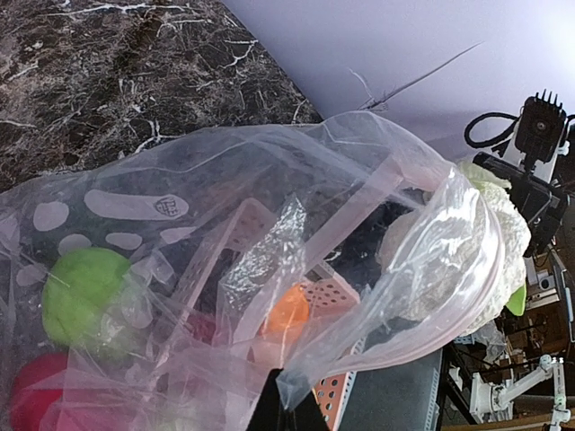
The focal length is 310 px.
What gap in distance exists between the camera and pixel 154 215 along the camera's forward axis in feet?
0.965

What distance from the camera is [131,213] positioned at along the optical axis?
0.285 m

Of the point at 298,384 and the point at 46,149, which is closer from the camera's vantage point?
the point at 298,384

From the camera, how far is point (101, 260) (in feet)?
0.810

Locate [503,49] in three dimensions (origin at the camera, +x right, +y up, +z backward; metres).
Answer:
(0.473, 0.353, -0.465)

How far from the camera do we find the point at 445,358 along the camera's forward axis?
729mm

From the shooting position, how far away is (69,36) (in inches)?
11.43

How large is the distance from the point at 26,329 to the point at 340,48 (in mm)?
734

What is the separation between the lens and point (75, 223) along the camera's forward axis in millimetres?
248

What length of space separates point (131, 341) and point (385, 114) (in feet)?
2.248

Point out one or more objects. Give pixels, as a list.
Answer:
- zipper (359,211)

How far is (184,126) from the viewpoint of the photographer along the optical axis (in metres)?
0.385

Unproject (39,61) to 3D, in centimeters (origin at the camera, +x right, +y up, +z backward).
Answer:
(-28.4, 18.4, -25.5)

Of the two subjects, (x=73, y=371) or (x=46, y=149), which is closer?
(x=73, y=371)

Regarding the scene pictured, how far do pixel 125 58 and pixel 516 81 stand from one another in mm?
748

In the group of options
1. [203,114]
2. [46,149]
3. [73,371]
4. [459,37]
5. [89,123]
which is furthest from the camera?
[459,37]

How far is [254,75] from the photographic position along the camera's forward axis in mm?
544

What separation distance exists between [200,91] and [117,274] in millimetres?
302
